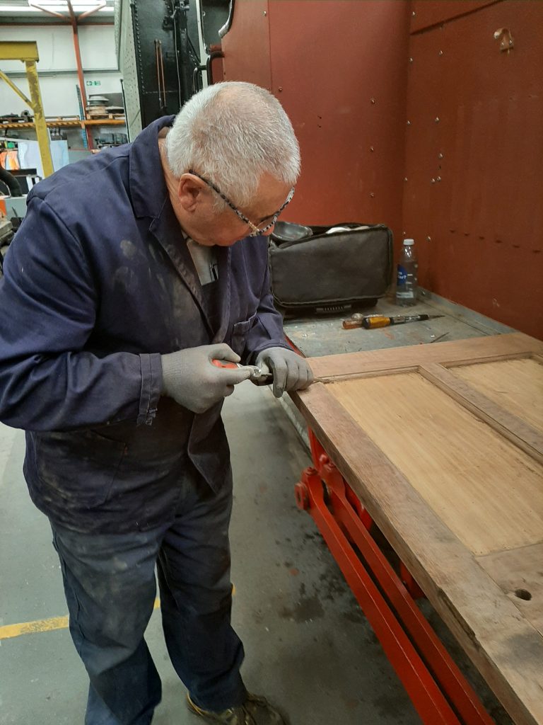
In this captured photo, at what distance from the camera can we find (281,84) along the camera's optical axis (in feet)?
8.74

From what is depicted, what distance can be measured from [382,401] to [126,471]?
0.70 meters

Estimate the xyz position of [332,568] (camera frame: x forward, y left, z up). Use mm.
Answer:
(2191, -253, -849)

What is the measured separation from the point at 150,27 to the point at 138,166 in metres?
4.52

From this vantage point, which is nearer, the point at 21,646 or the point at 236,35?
the point at 21,646

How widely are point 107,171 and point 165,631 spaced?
4.05ft

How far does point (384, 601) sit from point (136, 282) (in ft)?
3.61

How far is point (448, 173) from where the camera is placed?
2.38 metres

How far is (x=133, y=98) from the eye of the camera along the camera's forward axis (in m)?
5.73

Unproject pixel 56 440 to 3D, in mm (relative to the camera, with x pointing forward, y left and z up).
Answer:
(1146, 464, -167)

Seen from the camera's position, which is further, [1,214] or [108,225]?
[1,214]

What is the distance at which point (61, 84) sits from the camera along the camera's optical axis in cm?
1243

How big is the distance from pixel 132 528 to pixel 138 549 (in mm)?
55

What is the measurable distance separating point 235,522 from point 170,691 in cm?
85

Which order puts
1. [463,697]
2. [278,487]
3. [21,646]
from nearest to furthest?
[463,697]
[21,646]
[278,487]

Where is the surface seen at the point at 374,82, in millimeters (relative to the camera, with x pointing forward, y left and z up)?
(2650, -514, 1398)

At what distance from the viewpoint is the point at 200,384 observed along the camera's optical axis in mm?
1059

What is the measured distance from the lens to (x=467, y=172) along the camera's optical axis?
7.39 feet

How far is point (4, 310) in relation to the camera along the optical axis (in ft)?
3.11

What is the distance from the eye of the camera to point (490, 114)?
2068 mm

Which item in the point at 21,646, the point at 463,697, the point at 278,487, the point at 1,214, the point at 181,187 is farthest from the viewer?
the point at 1,214

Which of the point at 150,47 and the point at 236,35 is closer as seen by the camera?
the point at 236,35

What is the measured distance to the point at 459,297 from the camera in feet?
8.00
